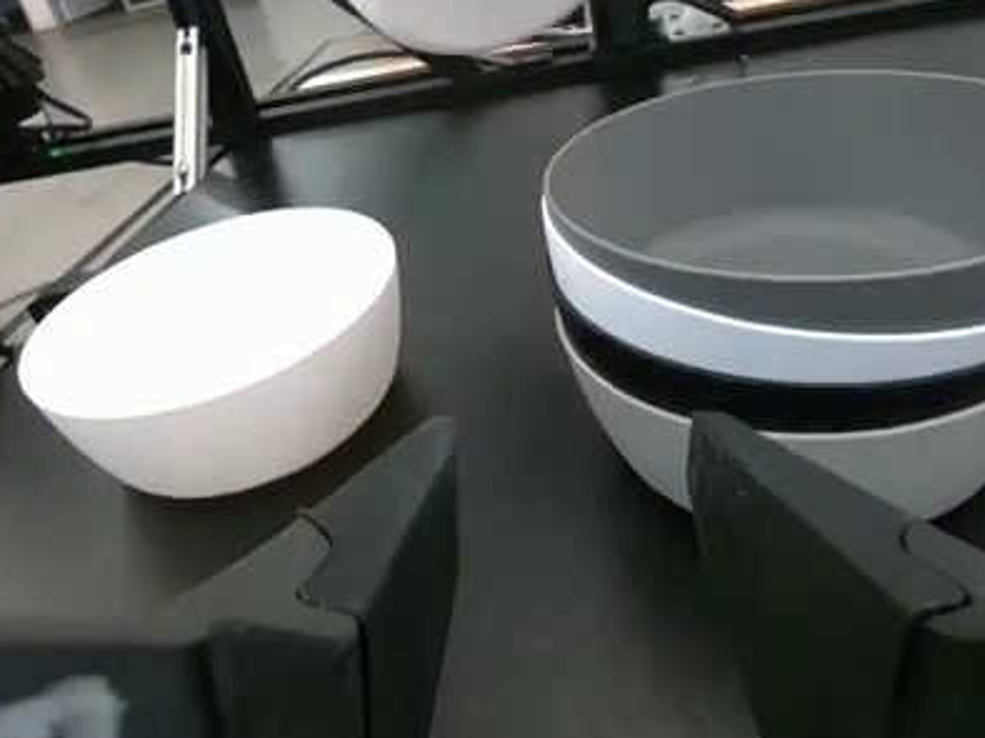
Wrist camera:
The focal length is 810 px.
How far across, left or right, is the grey bowl located at 823,201 from the jaws?
[1] 112 mm left
[2] 112 mm right
[2]
In this image, is the white bowl located at 283,306 less than 520 mm from the tips of the fingers?
[1] No
[2] Yes
[2]
Robot, how far forward along the tool axis is the grey bowl located at 823,201 from your fingertips?
[1] 112 mm
[2] 204 mm
[2]
